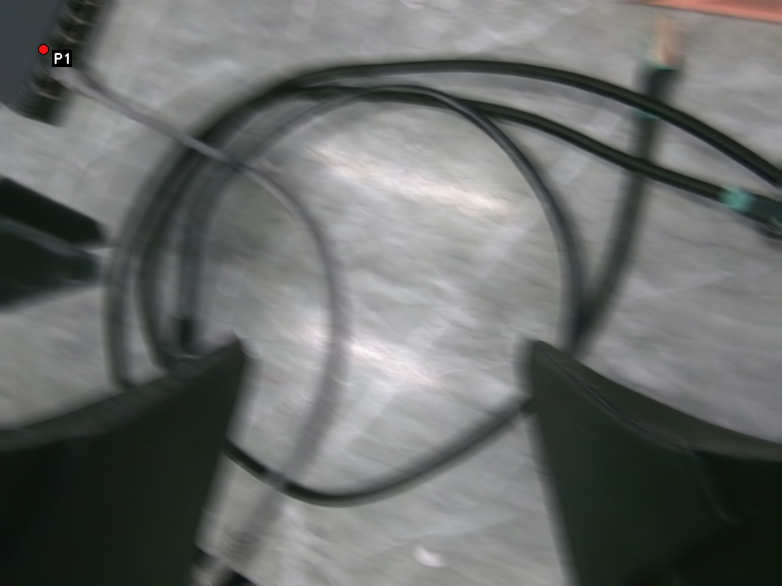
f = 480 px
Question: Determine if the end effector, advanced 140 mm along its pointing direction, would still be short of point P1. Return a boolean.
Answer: true

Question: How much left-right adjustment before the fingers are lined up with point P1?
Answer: 242 mm left

